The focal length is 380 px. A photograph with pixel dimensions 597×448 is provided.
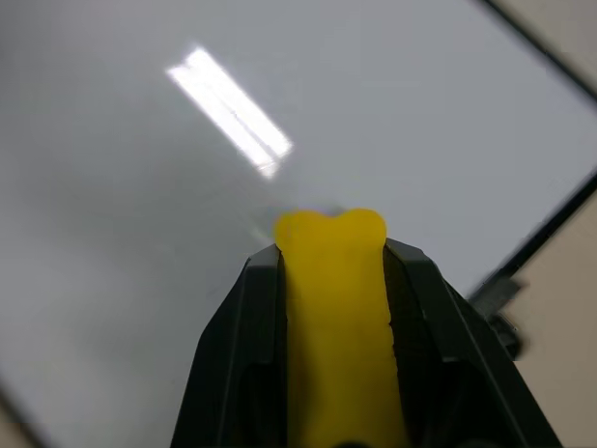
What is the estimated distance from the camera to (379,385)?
7.7 cm

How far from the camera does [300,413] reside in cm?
7.7

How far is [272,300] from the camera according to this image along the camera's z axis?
7.2 centimetres

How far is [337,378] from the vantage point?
0.078 meters

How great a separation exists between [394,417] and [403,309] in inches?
0.82

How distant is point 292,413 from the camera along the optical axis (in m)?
0.077

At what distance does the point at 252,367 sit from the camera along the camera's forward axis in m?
0.061

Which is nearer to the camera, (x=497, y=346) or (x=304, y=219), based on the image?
(x=497, y=346)

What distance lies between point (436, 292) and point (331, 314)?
23mm

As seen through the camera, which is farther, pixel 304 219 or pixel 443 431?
pixel 304 219

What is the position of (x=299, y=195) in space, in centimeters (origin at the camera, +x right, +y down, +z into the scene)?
(0.0, -0.9, 12.0)

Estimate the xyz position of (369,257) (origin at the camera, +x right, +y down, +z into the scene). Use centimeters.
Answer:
(1.7, 0.8, 9.1)

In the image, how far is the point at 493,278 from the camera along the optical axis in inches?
4.34

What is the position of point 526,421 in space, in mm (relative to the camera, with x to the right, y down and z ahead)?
(34, 29, 56)

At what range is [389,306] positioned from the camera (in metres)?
0.085

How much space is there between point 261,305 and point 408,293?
0.029m

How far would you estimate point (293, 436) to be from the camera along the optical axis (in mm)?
76
